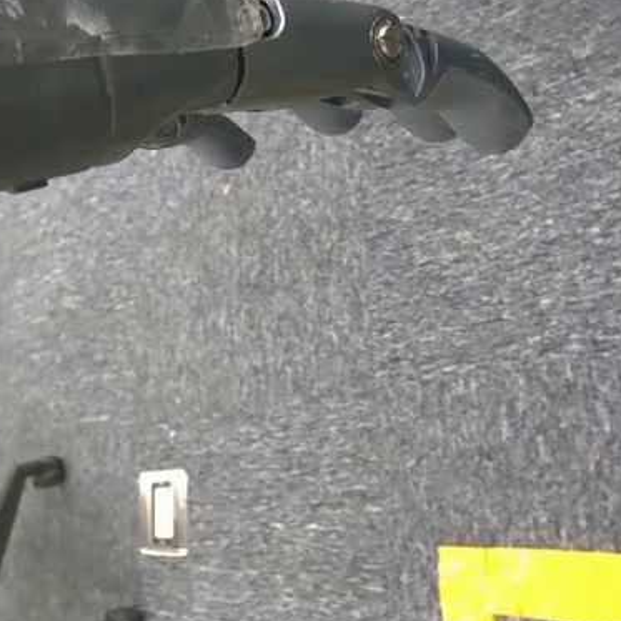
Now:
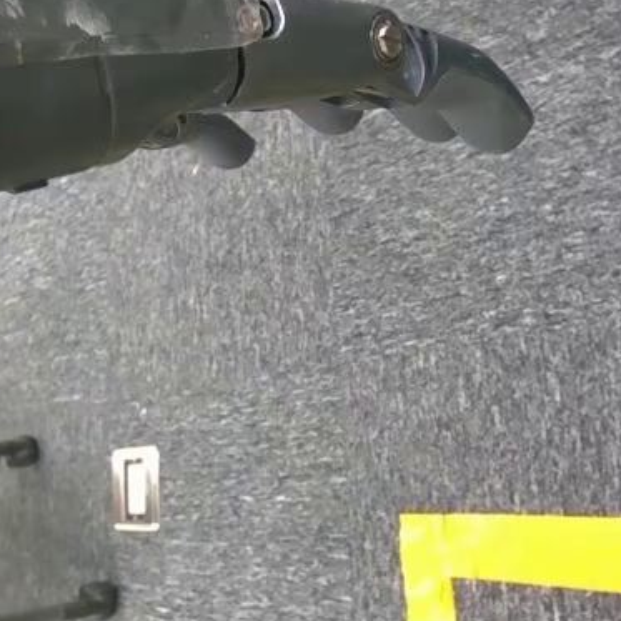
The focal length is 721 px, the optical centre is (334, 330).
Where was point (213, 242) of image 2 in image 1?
[245, 262]
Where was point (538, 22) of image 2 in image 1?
[585, 39]
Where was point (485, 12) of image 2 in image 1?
[528, 29]
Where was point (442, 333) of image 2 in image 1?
[483, 359]
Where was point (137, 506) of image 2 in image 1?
[164, 531]
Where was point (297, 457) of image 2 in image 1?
[330, 484]
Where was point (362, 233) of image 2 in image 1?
[398, 255]
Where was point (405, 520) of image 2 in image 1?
[444, 552]
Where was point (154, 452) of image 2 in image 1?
[182, 475]
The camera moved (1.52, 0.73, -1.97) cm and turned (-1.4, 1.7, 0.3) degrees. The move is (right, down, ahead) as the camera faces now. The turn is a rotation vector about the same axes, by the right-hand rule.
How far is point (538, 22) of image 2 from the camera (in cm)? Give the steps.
Match in image 1: (585, 39)
Lens distortion: small
With the camera's turn undone = (585, 39) rotated by (1.4, -1.7, -0.3) degrees = (562, 20)
Parallax in x = 562 − 538 = 24 px
Pixels from centre = 562 − 334 = 228 px
Depth = (focal length × move right − pixels from centre × move ahead) / parallax = (721 × 1.52 − 228 × (-1.97)) / 24 = (1095.92 − (-449.16)) / 24 = 1545.08 / 24 = 64.4 cm
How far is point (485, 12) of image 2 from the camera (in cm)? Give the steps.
Match in image 1: (528, 29)
Lens distortion: small
With the camera's turn undone = (528, 29) rotated by (1.4, -1.7, -0.3) degrees = (506, 9)
Parallax in x = 506 − 485 = 21 px
Pixels from centre = 506 − 334 = 172 px
Depth = (focal length × move right − pixels from centre × move ahead) / parallax = (721 × 1.52 − 172 × (-1.97)) / 21 = (1095.92 − (-338.84)) / 21 = 1434.76 / 21 = 68.3 cm
